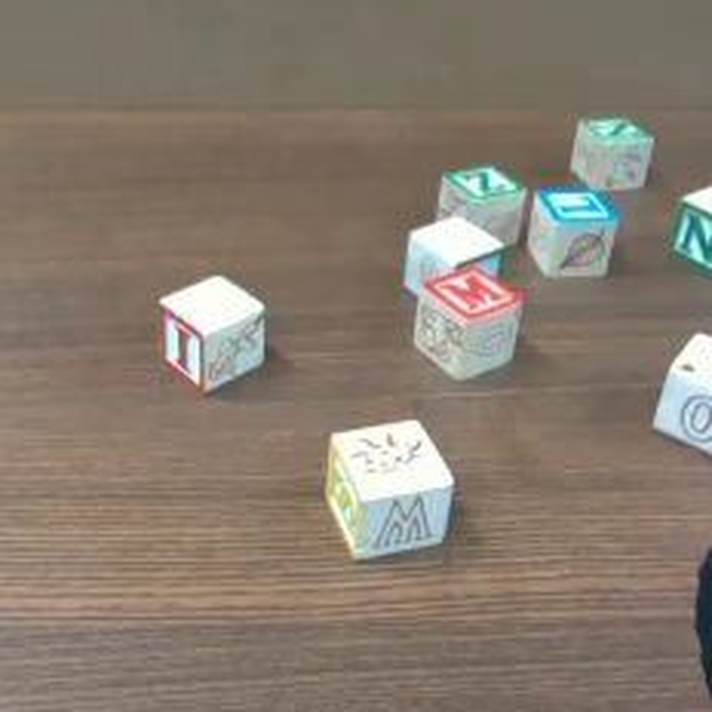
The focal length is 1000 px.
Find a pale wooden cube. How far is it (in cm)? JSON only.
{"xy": [391, 486], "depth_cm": 30.7}
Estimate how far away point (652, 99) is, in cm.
63.8
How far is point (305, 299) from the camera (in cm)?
44.5
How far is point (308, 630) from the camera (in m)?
0.293
